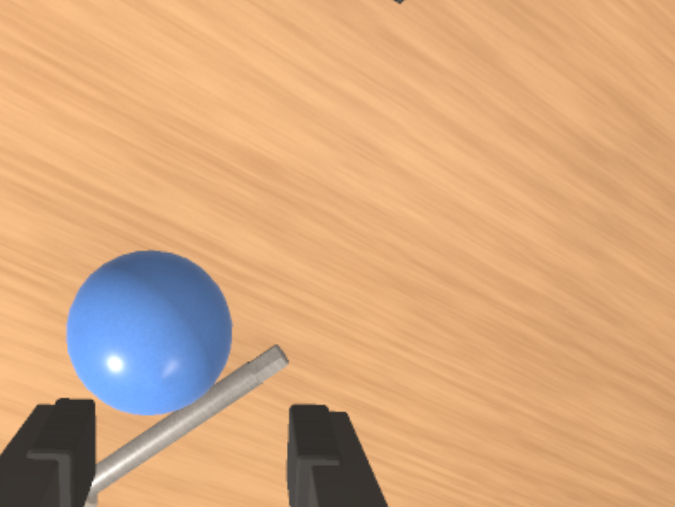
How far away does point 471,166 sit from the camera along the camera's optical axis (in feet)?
0.782

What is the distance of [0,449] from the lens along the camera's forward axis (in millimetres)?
238

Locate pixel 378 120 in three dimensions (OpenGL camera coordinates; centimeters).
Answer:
(1.1, 3.6, -22.3)

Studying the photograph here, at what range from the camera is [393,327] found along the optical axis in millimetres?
258

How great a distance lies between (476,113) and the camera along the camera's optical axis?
0.231 m

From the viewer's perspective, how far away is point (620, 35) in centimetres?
23.2

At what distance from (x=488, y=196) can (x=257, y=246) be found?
7.0 centimetres

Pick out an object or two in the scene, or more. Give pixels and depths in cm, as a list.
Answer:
- ball (149,333): 18.8 cm

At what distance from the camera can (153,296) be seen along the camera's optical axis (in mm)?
190

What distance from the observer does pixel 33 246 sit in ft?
0.692

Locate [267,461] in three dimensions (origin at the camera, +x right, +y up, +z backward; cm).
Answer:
(-2.3, -6.9, -27.0)

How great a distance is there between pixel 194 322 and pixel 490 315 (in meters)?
0.111

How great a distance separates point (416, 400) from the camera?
27.6cm
